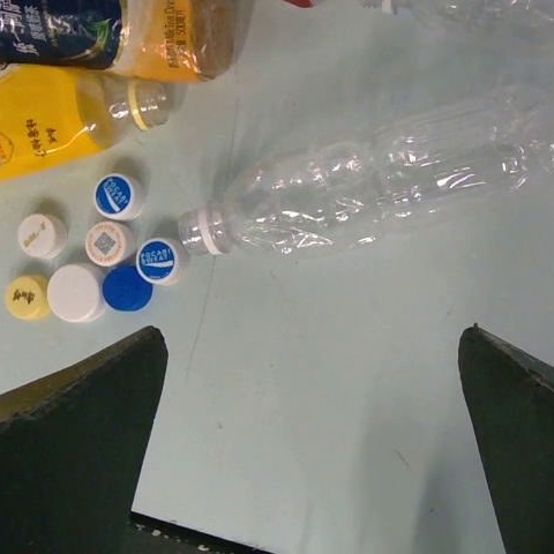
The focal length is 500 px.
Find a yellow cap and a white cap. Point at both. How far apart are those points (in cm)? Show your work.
Yellow cap: at (28, 305), depth ≈ 33.1 cm
White cap: at (75, 299), depth ≈ 32.7 cm
Difference in the image plane ≈ 3.4 cm
Depth difference = 33.1 - 32.7 = 0.4 cm
Distance = √(difference in the image plane² + depth difference²) = √(3.4² + 0.4²) = 3.4 cm
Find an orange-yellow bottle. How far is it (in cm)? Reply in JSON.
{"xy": [150, 39], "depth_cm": 28.3}
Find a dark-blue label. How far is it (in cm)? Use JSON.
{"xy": [31, 31], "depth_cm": 29.0}
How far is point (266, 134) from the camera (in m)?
0.321
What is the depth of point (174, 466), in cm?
32.6
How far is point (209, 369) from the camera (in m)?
0.323
